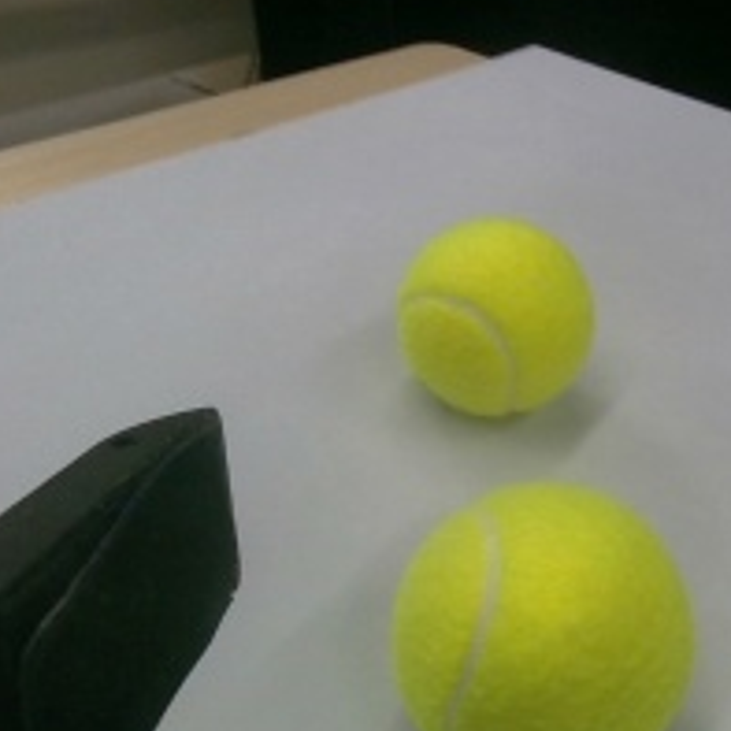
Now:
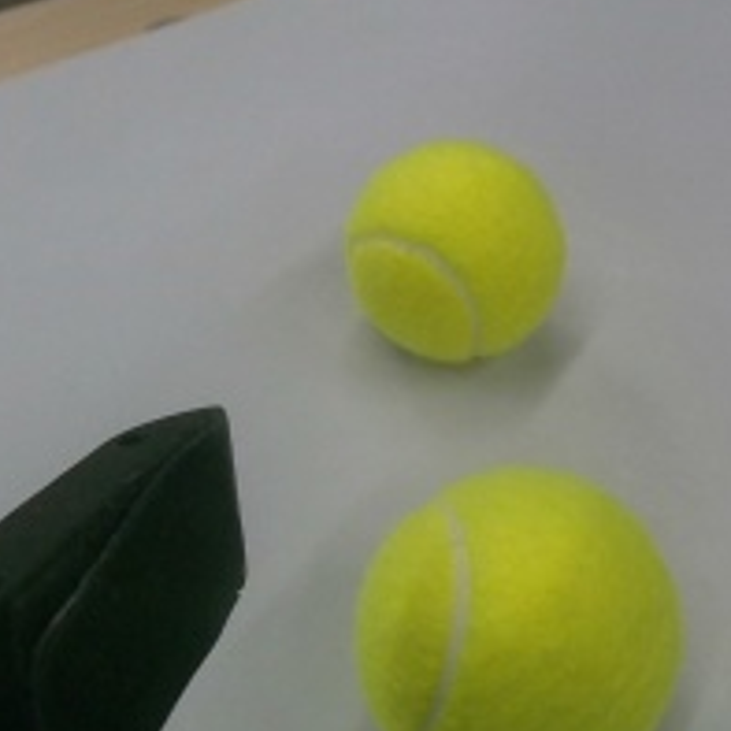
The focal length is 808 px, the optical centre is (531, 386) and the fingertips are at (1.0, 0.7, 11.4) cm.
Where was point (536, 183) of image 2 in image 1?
[570, 256]
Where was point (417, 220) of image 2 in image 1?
[463, 281]
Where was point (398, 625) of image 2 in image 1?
[433, 604]
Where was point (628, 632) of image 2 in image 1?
[643, 617]
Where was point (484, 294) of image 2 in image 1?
[520, 349]
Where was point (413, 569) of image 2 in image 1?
[449, 556]
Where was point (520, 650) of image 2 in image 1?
[542, 624]
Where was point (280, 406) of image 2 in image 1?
[323, 451]
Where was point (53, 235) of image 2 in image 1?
[127, 302]
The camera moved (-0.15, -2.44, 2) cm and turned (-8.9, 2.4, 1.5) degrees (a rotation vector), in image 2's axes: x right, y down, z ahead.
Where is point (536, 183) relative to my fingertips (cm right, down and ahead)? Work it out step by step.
Same point in image 1: (570, 256)
Lens distortion: small
Without the rotation = (570, 256) rotated by (8.9, -2.4, -1.5) degrees = (532, 122)
Parallax in y = 122 − 183 = -61 px
Pixels from centre = 122 − 386 = -264 px
Depth = (focal length × move down − pixels from centre × move ahead) ÷ parallax = (808 × (-2.44) − (-264) × 2) ÷ (-61) = (-1971.52 − (-528)) ÷ (-61) = -1443.52 ÷ (-61) = 23.7 cm
Right of the camera = (x − centre x) × depth ÷ focal length = (536 − 531) × 23.7 ÷ 808 = 0.1 cm
Down from the camera = (y − centre y) × depth ÷ focal length = (183 − 386) × 23.7 ÷ 808 = -6.0 cm
From the fingertips = (right, down, depth) − fingertips = (0.1, -6.0, 23.7) − (1.0, 0.7, 11.4) = (-0.9, -6.7, 12.3) cm
If I closed now, would that point be between the fingertips? no
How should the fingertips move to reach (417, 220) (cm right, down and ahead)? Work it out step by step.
Same point in image 1: (463, 281)
Lens distortion: small
Without the rotation = (463, 281) rotated by (8.9, -2.4, -1.5) degrees = (421, 151)
Parallax in y = 151 − 220 = -69 px
Pixels from centre = 151 − 386 = -235 px
Depth = (focal length × move down − pixels from centre × move ahead) ÷ parallax = (808 × (-2.44) − (-235) × 2) ÷ (-69) = (-1971.52 − (-470)) ÷ (-69) = -1501.52 ÷ (-69) = 21.8 cm
Right of the camera = (x − centre x) × depth ÷ focal length = (417 − 531) × 21.8 ÷ 808 = -3.1 cm
Down from the camera = (y − centre y) × depth ÷ focal length = (220 − 386) × 21.8 ÷ 808 = -4.5 cm
From the fingertips = (right, down, depth) − fingertips = (-3.1, -4.5, 21.8) − (1.0, 0.7, 11.4) = (-4.1, -5.2, 10.4) cm
If I closed now, would that point be between the fingertips? no
